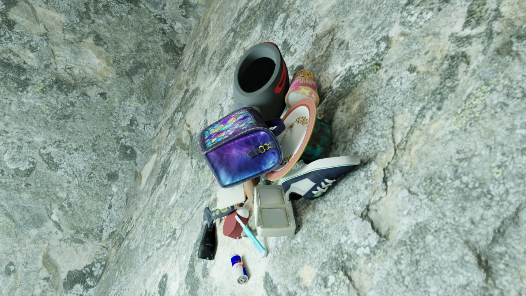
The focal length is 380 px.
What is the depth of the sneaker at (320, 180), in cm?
87.3
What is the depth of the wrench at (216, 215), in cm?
123.9
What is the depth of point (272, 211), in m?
0.871
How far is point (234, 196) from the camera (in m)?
1.219
